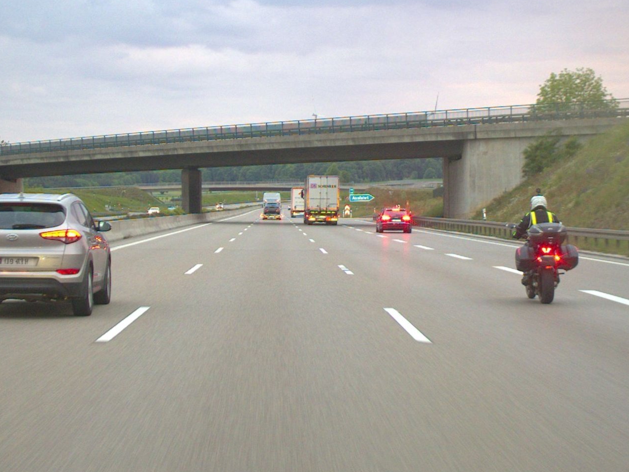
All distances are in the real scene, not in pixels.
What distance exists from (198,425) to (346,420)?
1.13 meters

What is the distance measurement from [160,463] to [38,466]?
29.1 inches

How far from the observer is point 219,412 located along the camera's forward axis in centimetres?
1290

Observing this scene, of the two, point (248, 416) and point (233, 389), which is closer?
point (248, 416)

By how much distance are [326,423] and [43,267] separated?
8.13 meters

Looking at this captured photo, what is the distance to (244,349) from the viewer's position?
727 inches

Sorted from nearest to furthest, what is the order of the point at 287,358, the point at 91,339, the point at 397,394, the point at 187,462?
the point at 187,462, the point at 397,394, the point at 287,358, the point at 91,339

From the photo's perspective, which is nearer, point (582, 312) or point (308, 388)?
point (308, 388)

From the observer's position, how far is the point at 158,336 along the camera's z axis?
2003cm

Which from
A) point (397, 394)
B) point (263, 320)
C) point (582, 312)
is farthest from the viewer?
point (582, 312)

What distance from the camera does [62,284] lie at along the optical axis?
19764mm

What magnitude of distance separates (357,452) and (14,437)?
238 cm

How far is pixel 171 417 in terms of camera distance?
12.6 m

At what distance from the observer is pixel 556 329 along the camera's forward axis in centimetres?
2178

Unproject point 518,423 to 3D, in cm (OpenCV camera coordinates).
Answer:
(148, 135, 1237)

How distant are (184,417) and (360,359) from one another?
5075 millimetres

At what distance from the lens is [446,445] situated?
11.2 m

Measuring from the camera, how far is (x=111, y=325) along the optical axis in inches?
864

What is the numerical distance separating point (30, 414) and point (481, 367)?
17.6ft

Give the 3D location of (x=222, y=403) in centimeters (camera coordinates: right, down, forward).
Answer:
(-73, 132, 1347)

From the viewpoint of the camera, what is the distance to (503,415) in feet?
41.9

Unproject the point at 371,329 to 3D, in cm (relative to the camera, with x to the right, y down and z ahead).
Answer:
(72, 117, 2138)

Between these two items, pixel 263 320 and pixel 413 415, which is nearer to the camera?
pixel 413 415
